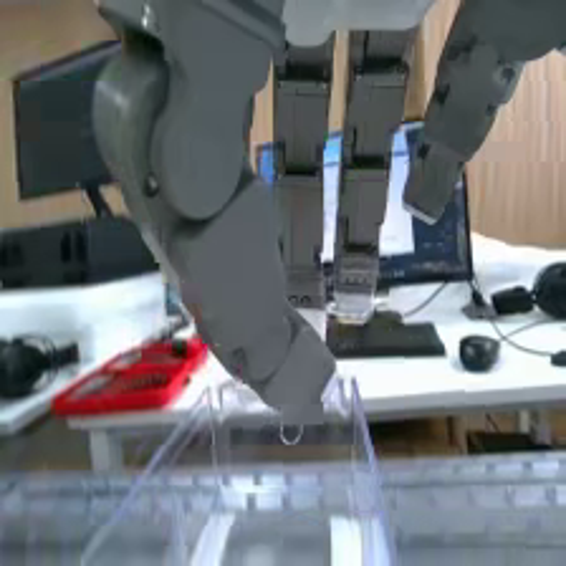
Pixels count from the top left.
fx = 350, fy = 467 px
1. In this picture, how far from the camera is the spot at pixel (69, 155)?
~1.098 meters
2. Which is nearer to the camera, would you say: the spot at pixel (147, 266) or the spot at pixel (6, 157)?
The spot at pixel (147, 266)
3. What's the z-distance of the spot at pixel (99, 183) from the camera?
~1.065 meters
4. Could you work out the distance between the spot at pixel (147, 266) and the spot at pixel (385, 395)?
~0.880 meters
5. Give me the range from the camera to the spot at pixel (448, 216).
~0.860 meters
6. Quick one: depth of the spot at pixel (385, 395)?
~0.542 meters
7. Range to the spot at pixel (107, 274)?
~0.980 meters
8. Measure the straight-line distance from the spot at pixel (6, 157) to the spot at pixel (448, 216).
~3.167 meters
